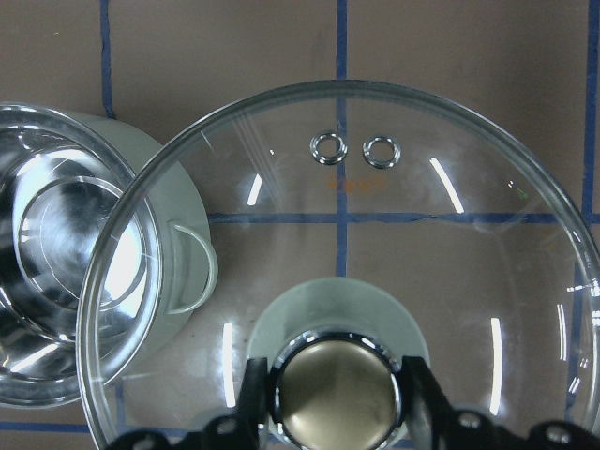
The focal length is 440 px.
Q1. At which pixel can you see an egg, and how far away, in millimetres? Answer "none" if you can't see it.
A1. none

Q2. 200mm — is the surface at (9, 322) closer than that to the camera? Reply YES or NO.
A2. NO

Q3. Point to the gold-beige knob, then give the depth in millimetres. Answer "none" if you can't see it.
A3. (336, 397), 142mm

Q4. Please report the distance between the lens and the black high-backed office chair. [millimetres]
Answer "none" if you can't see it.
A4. none

